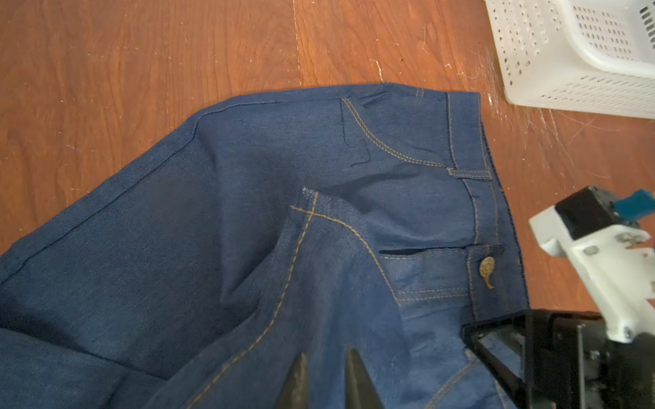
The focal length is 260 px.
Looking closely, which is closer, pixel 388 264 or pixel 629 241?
pixel 629 241

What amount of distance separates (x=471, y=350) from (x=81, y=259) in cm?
33.7

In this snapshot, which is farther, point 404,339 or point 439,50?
point 439,50

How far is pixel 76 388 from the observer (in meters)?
0.179

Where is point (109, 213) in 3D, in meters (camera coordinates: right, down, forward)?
(-0.184, 0.008, 0.217)

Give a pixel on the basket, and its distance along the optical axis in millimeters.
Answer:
[604,76], 285 millimeters

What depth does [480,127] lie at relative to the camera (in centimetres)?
31.9

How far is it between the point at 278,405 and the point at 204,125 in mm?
244

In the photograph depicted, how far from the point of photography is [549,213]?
19.2 cm

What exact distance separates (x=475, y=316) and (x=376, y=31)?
0.326m

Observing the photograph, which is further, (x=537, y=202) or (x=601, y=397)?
(x=537, y=202)

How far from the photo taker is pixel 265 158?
253mm

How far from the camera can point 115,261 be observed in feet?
0.685

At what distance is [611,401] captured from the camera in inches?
5.51

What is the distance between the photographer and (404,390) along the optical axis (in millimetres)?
219

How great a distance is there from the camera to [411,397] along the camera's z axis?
0.722ft

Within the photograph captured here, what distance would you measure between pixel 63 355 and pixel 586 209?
1.239 ft

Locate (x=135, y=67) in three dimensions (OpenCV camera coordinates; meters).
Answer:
(-0.187, -0.124, 0.256)
